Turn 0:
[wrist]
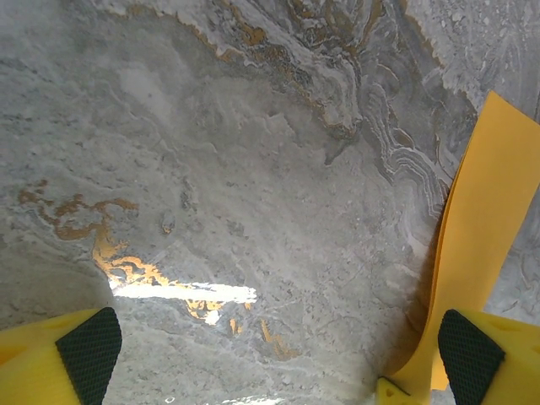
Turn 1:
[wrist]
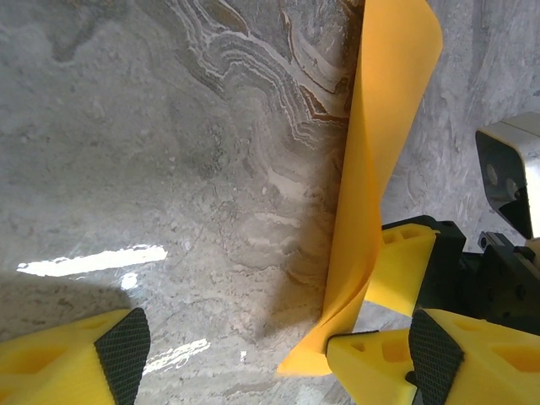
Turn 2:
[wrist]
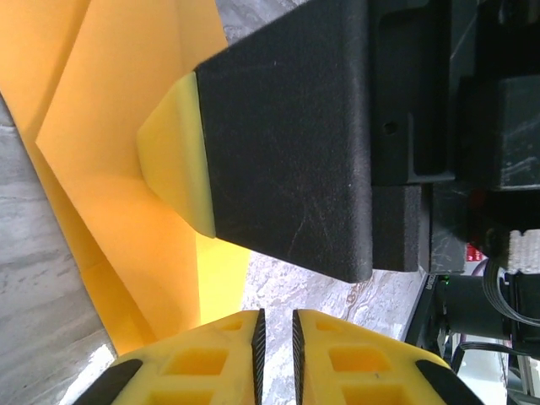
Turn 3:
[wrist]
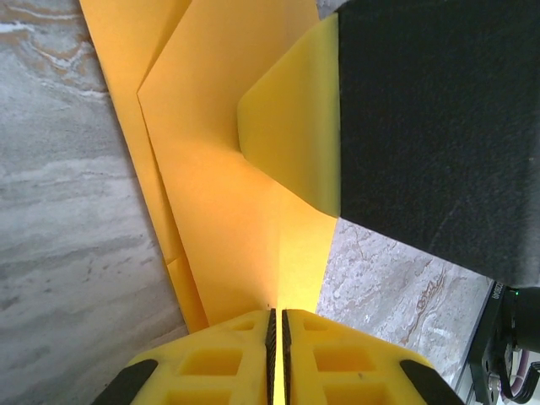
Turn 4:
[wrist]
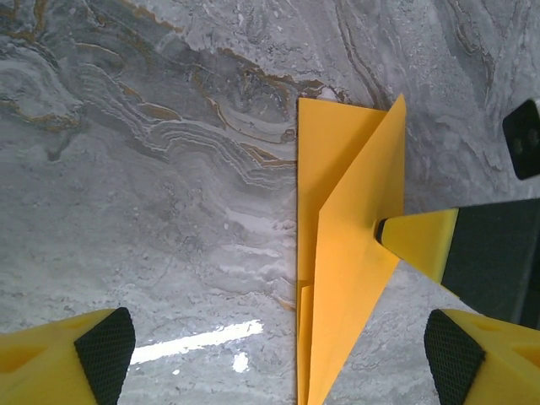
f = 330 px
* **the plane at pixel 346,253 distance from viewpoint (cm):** 19
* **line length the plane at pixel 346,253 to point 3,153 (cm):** 16
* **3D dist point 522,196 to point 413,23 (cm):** 24
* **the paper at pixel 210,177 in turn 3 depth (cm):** 9
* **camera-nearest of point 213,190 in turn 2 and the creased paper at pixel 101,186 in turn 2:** point 213,190 in turn 2
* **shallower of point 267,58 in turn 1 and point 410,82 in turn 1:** point 267,58 in turn 1
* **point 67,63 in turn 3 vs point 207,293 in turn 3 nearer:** point 67,63 in turn 3
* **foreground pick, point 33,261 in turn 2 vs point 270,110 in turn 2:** point 270,110 in turn 2
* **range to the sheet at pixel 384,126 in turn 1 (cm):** 17
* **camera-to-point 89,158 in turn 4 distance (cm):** 12
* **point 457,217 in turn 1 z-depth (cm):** 44
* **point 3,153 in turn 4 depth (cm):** 11
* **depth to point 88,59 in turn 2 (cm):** 10
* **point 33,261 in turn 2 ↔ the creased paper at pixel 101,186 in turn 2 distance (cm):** 3
